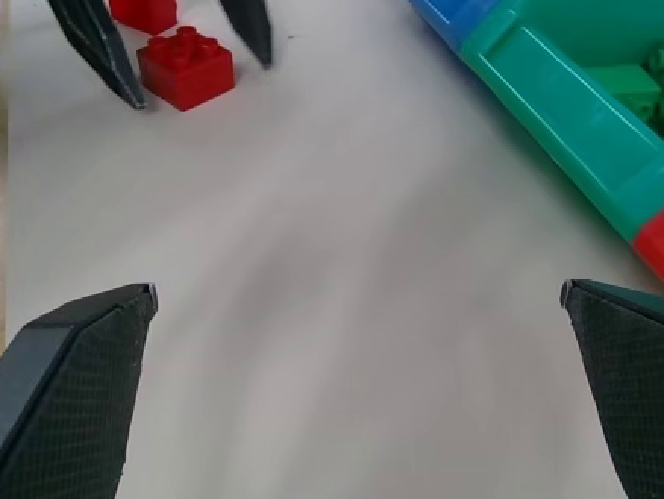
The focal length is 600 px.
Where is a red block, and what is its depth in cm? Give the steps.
Pixel: (185, 69)
Endpoints: (172, 37), (202, 101)
Size in pixels = √((202 - 172)² + (101 - 37)²) = 71 px
Real size ≈ 3.2 cm
Depth = focal length · real size / size in pixels = 600 · 3.2 / 71 = 27.0 cm
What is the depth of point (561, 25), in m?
0.25
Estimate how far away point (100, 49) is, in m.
0.25
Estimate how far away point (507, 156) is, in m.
0.25
